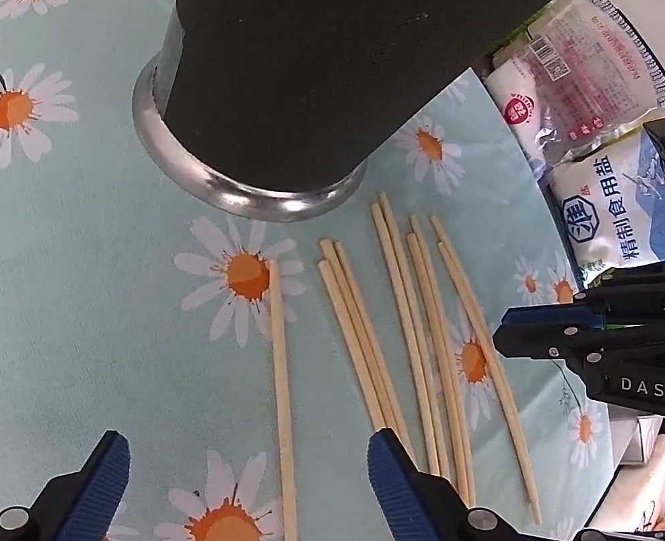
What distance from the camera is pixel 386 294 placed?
20.0 cm

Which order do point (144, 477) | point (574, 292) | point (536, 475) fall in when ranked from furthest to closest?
point (574, 292) → point (536, 475) → point (144, 477)

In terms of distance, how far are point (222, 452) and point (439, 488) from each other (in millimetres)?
89

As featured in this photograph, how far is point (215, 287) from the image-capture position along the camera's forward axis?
0.16m

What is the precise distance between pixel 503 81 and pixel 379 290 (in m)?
0.25

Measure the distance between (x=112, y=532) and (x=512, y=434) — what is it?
0.22m

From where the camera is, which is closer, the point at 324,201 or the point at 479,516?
the point at 479,516

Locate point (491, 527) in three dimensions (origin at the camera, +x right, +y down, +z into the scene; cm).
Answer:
(3.5, 4.9, 6.9)

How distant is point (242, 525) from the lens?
0.439ft

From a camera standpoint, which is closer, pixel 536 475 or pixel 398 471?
pixel 398 471

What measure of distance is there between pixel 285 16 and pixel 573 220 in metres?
0.31

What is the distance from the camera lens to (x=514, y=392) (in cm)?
23.3

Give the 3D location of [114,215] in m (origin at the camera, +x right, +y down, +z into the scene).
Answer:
(-0.083, -0.024, 0.146)

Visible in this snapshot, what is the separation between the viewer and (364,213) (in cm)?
20.8

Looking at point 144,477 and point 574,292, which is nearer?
point 144,477

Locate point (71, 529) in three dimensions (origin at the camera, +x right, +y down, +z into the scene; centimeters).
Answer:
(-4.9, 4.9, 5.7)

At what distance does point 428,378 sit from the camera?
19.5 centimetres

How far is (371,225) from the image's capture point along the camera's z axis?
208 millimetres

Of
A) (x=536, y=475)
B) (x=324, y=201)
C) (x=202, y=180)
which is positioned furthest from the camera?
(x=536, y=475)

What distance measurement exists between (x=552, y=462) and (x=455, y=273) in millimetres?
157

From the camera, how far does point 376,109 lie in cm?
13.0

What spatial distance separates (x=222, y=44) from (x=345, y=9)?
0.04 meters

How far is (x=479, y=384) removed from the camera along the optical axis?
0.716 feet
